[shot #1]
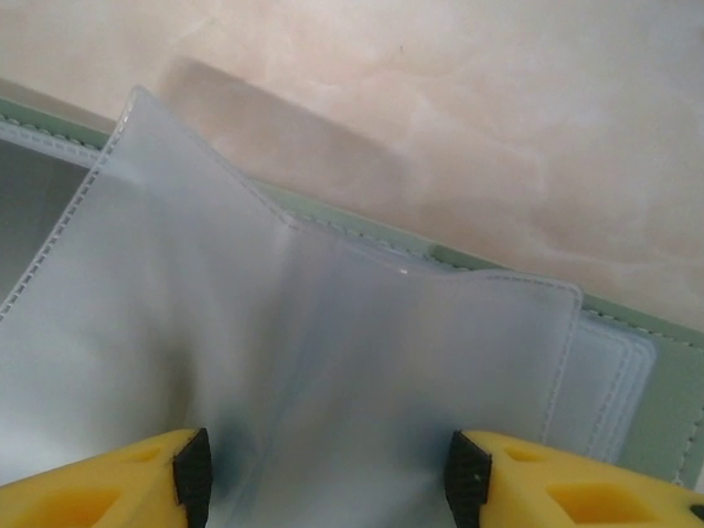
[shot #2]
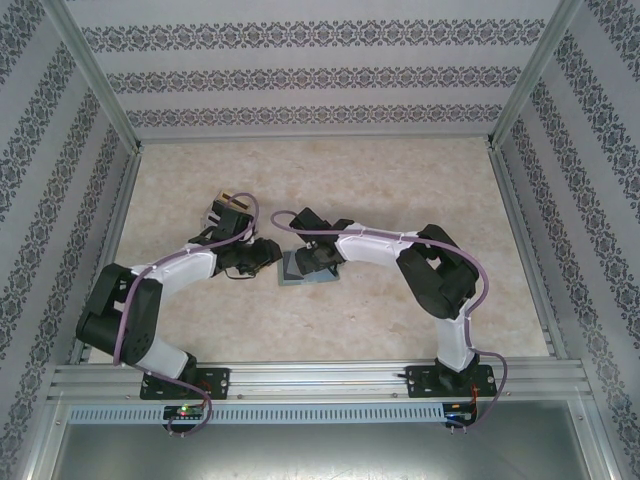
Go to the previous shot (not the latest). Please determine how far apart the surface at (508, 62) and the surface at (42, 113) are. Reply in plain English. 3.4 inches
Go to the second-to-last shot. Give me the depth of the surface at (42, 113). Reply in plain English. Close to 3.6 inches.
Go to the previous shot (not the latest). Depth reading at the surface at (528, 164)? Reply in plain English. Maybe 3.6 inches.
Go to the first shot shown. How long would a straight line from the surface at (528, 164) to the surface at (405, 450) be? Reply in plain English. It comes to 2.2 inches.
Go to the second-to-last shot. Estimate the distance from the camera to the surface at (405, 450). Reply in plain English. Somewhere near 3.6 inches.
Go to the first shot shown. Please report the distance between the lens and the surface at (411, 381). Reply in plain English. 3.6 inches, roughly.
